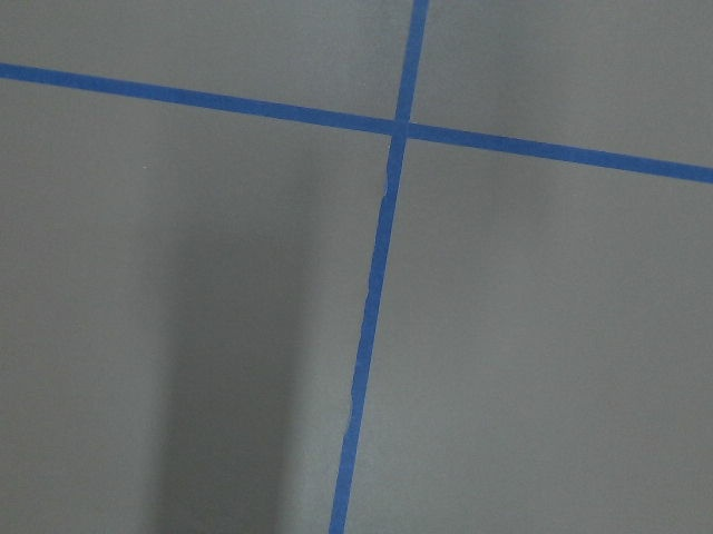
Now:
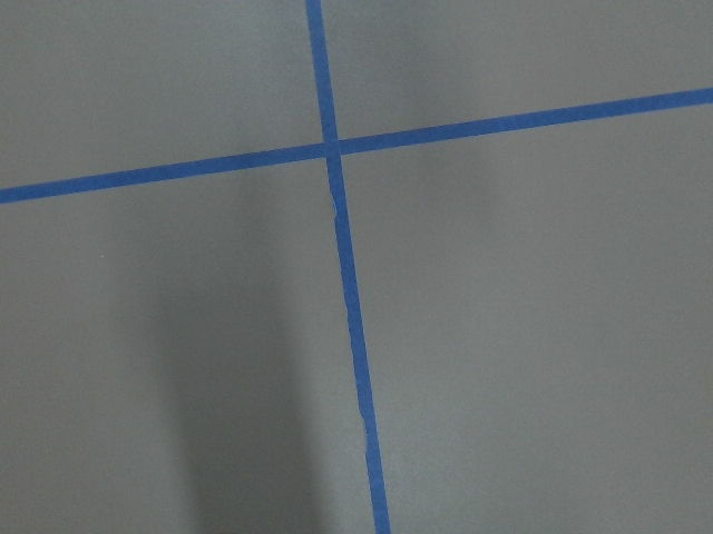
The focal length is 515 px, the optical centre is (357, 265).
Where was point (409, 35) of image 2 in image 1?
[509, 39]
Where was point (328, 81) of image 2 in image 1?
[416, 61]
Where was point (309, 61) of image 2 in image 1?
[403, 36]
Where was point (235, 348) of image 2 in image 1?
[248, 296]
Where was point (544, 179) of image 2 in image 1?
[598, 220]
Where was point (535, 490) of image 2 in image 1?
[497, 518]
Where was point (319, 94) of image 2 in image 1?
[404, 71]
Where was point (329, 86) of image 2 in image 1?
[416, 66]
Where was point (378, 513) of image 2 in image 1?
[339, 496]
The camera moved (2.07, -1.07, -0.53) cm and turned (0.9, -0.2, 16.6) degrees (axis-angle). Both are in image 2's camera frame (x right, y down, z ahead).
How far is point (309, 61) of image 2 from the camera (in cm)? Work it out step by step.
Match in image 1: (403, 36)
Lens distortion: small
With the camera's turn undone = (403, 36) rotated by (-0.9, 0.2, -16.6) degrees = (339, 42)
Parallax in x = 339 - 309 = 30 px
Pixels from centre = 339 - 357 = -18 px
Depth = (focal length * move right - pixels from centre * move ahead) / parallax = (515 * 2.07 - (-18) * (-0.53)) / 30 = (1066.05 - 9.54) / 30 = 1056.51 / 30 = 35.2 cm
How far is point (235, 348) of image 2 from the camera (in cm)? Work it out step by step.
Match in image 1: (248, 296)
Lens distortion: small
With the camera's turn undone = (248, 296) rotated by (-0.9, 0.2, -16.6) degrees = (264, 334)
Parallax in x = 264 - 235 = 29 px
Pixels from centre = 264 - 357 = -93 px
Depth = (focal length * move right - pixels from centre * move ahead) / parallax = (515 * 2.07 - (-93) * (-0.53)) / 29 = (1066.05 - 49.29) / 29 = 1016.76 / 29 = 35.1 cm
